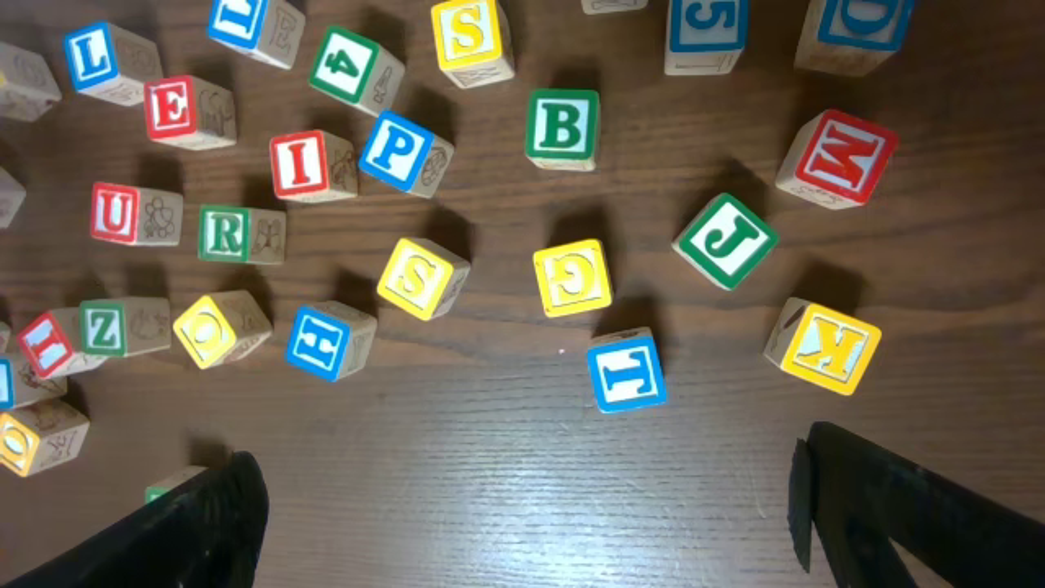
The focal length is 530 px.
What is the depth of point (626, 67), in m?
0.251
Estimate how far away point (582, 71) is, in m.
0.255
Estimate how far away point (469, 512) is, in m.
0.284
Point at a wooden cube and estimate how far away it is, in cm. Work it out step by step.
Pixel: (222, 327)
Edges: (201, 298), (242, 356)
Apparent span = sqrt((242 - 201)^2 + (356 - 298)^2) = 71 px
Real span: about 3.8 cm
Depth = focal length * real span / apparent span = 530 * 3.8 / 71 = 28.4 cm
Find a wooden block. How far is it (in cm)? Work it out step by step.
Pixel: (426, 271)
Edges: (407, 310), (439, 246)
Apparent span = sqrt((439 - 407)^2 + (310 - 246)^2) = 72 px
Real span: about 3.4 cm
Depth = focal length * real span / apparent span = 530 * 3.4 / 72 = 25.0 cm
